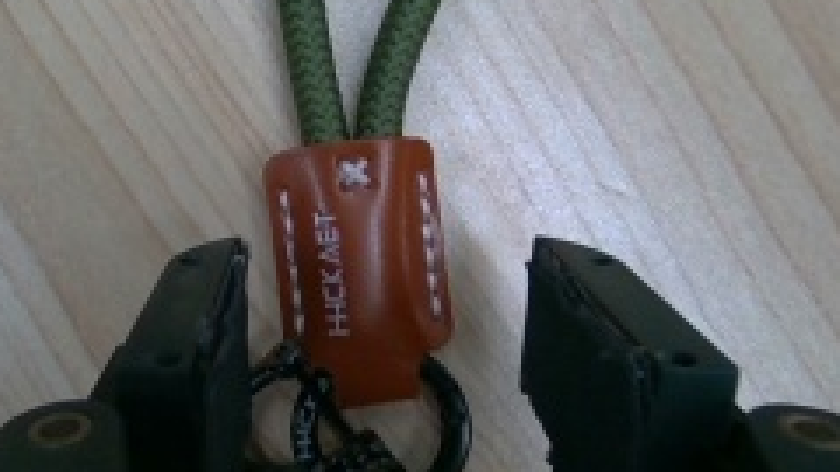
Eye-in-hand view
**From this photo, how wide is the orange tag at [355, 190] in inches? Answer in a sentence.**
The breadth of the orange tag at [355, 190] is about 1.0in.

**How far does the orange tag at [355, 190] lie from the point of view of this shot in inches? Answer in a sentence.**
The range from the camera to the orange tag at [355, 190] is 4.3in.

**Please, the length of the orange tag at [355, 190] in inches? Answer in a sentence.**
In the real world, the longest dimension of the orange tag at [355, 190] is about 1.5in.

